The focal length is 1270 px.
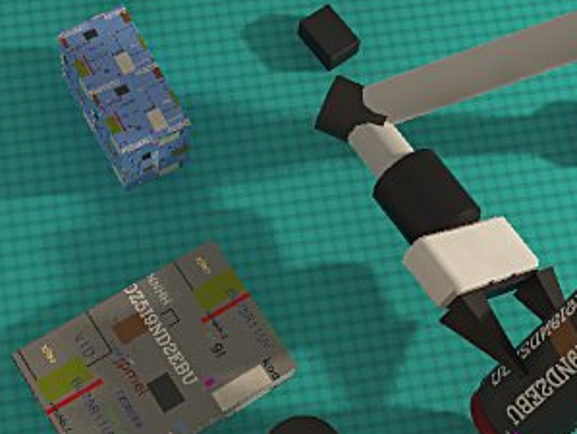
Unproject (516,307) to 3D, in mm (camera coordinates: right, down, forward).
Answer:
(209, 83, 1171)

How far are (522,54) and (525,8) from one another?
24.5 centimetres

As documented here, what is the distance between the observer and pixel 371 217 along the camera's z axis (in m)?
1.193

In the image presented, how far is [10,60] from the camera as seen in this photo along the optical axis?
1.222 meters

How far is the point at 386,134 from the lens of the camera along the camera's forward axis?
3.656 ft

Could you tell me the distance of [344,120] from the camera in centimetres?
112.2

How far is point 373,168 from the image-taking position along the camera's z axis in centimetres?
111.8

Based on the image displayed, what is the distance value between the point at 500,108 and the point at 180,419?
44.4 centimetres

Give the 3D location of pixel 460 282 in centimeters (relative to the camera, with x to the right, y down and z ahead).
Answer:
(13.8, 5.3, 102.3)

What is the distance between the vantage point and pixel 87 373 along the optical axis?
3.537ft

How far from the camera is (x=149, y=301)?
110.8 centimetres

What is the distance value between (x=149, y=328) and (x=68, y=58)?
0.836 ft

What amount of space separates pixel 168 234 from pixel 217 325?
11.1cm

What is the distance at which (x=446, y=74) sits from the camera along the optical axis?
1.092m
